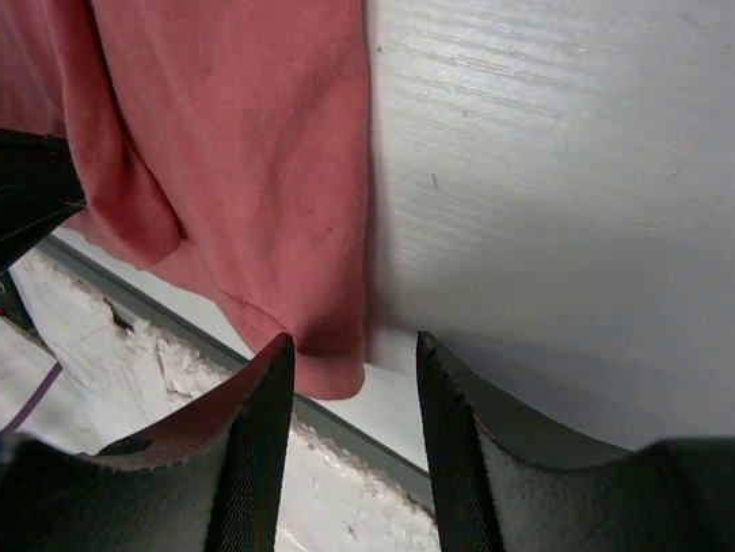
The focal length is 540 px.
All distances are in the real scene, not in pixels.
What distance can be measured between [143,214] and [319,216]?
0.080 metres

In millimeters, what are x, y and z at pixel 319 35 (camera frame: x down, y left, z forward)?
(-53, 11, 116)

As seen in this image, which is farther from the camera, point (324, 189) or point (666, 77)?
point (324, 189)

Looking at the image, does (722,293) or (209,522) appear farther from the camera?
(722,293)

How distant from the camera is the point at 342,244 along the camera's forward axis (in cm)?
14.0

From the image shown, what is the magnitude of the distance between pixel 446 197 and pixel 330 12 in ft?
0.156

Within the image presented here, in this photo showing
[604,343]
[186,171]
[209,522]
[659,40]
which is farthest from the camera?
[186,171]

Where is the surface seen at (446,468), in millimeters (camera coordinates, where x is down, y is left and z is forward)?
(36, -15, 99)

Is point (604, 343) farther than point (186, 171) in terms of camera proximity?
No

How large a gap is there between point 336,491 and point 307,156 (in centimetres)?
13.7

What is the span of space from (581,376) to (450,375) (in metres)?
0.035

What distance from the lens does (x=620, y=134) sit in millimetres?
95

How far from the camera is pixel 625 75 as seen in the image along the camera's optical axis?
9.0 centimetres

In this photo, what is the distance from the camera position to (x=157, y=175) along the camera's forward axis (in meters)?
0.176

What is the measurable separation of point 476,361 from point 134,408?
0.256m

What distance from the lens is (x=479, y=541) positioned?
7.3 cm

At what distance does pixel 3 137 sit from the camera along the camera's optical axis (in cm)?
17.4

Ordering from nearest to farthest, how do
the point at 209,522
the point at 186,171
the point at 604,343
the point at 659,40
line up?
1. the point at 209,522
2. the point at 659,40
3. the point at 604,343
4. the point at 186,171

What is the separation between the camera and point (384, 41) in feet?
0.375

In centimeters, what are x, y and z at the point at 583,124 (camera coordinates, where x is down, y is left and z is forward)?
(-2.8, -4.0, 9.8)

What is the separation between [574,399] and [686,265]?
0.045 meters

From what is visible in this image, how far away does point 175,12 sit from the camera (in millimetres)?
130

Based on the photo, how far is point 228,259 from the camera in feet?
0.552
